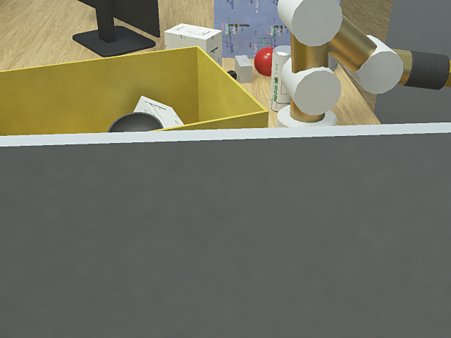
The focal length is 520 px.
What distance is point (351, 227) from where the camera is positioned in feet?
1.770

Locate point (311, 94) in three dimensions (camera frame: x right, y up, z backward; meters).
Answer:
(0.157, 0.136, -0.957)

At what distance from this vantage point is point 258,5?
4.336 feet

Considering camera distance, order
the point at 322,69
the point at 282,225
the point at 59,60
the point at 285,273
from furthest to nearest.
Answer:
the point at 59,60 > the point at 322,69 > the point at 285,273 > the point at 282,225

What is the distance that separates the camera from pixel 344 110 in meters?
1.131

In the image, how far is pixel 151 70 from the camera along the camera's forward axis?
961mm

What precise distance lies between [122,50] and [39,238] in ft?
3.247

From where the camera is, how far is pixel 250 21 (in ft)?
4.414

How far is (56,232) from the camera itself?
1.692 ft

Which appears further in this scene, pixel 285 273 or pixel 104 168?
pixel 285 273

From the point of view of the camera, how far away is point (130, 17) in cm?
137.6

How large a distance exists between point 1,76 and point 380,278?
67.3 cm

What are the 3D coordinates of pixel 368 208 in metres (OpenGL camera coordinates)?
(0.145, -0.039, -0.527)

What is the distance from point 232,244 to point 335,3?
51.9 cm

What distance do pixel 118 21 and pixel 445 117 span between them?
162.7 cm

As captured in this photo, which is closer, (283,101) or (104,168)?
(104,168)

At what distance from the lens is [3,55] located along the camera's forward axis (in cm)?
141.5
